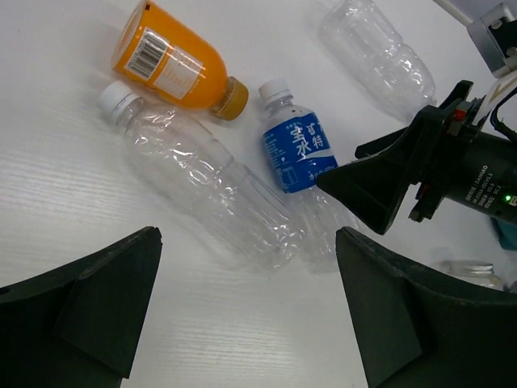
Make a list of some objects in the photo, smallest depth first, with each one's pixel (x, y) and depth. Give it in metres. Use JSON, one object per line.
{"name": "orange bottle", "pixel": [155, 50], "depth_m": 0.238}
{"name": "clear plastic bottle", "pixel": [174, 152], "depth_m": 0.265}
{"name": "clear plastic bottle", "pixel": [298, 149], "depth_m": 0.299}
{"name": "blue label water bottle", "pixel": [298, 149], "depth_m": 0.299}
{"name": "clear plastic bottle", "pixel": [473, 272], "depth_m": 0.435}
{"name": "clear plastic bottle", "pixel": [355, 33], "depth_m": 0.442}

